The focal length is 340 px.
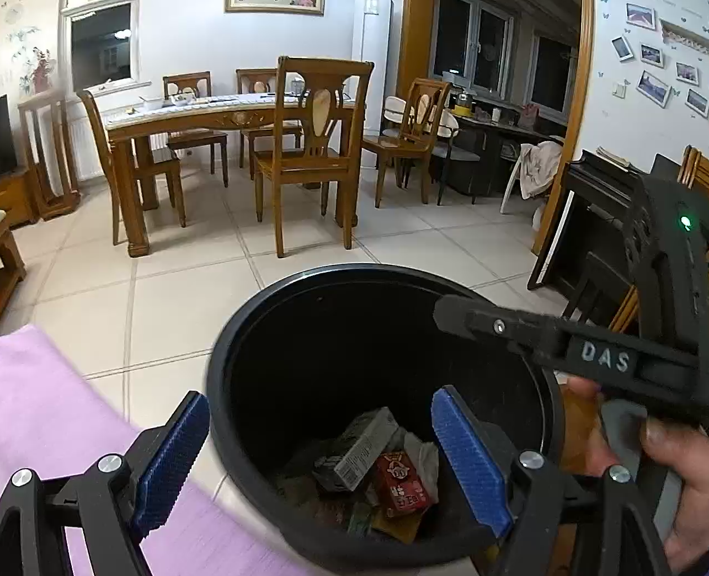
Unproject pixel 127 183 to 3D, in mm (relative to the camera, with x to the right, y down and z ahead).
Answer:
(-1180, -577, 1460)

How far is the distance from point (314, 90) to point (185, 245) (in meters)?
1.16

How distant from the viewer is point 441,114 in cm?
244.2

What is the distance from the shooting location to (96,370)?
103.6 cm

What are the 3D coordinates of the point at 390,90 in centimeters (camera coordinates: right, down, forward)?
(44.7, -218.9, 332.8)

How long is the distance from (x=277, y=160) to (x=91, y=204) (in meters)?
2.08

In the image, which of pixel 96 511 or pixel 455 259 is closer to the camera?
pixel 96 511

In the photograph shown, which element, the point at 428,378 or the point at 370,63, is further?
the point at 370,63

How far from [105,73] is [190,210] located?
1940 millimetres

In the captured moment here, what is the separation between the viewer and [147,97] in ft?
8.09

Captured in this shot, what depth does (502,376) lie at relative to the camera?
1.016 ft

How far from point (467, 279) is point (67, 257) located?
251.2 cm

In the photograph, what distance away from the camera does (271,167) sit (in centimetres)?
165.2

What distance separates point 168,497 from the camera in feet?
0.22

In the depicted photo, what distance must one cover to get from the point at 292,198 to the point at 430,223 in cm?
105.8

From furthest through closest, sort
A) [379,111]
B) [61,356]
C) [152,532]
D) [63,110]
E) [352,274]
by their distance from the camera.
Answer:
[379,111] > [63,110] > [352,274] > [61,356] > [152,532]

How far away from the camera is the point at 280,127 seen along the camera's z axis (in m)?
1.45

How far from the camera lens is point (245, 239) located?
1963 mm

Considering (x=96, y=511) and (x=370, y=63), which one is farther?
(x=370, y=63)

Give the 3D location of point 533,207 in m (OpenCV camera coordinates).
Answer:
(1.957, -0.883, 3.293)

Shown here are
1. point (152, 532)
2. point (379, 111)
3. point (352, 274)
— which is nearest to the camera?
point (152, 532)

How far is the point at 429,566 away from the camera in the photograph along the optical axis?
127 mm

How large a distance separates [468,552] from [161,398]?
117.4 centimetres
